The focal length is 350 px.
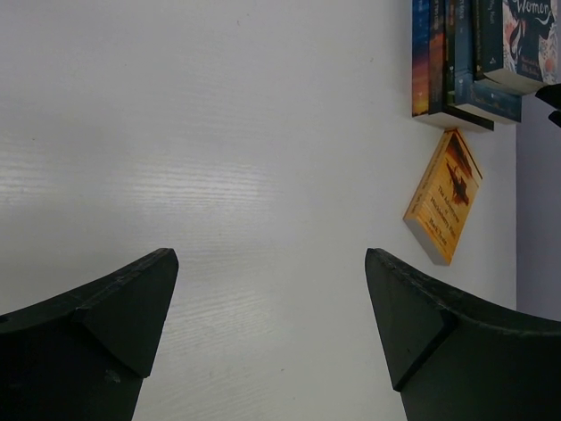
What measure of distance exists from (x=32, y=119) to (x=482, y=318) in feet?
0.83

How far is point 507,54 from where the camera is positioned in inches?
14.74

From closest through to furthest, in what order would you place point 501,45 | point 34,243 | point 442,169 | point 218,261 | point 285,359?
point 34,243
point 218,261
point 285,359
point 501,45
point 442,169

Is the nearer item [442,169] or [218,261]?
[218,261]

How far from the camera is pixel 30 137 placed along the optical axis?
0.21m

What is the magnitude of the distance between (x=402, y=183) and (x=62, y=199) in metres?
0.37

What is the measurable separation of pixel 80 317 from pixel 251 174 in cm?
23.7

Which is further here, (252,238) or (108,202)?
(252,238)

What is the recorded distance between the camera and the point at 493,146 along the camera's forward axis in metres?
0.62

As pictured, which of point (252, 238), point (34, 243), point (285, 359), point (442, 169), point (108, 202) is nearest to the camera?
point (34, 243)

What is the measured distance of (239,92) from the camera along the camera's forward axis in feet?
0.99

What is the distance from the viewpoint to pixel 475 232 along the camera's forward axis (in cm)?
57.7

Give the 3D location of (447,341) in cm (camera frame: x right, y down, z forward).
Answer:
(3.8, 3.0, 7.7)

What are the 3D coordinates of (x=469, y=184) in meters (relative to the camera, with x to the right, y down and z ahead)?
(0.286, -0.040, 0.523)

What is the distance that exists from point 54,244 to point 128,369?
152 millimetres

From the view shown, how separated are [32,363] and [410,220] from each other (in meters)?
0.44

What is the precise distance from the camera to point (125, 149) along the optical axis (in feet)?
0.81

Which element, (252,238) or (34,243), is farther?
(252,238)

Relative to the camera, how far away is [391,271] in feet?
0.38

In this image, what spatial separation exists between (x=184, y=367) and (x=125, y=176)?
153 mm

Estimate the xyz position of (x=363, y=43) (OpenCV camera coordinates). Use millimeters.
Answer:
(96, -193, 403)

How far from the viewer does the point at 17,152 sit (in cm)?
20.8

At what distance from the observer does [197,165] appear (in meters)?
0.28
